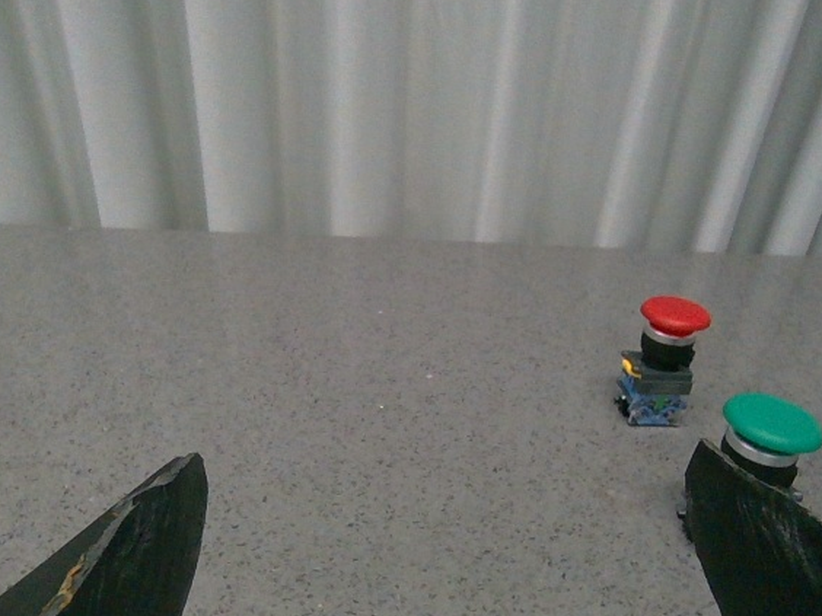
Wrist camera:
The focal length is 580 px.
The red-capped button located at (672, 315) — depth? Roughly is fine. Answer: About 33 centimeters.
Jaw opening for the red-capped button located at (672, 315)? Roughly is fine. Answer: About 4 centimeters.
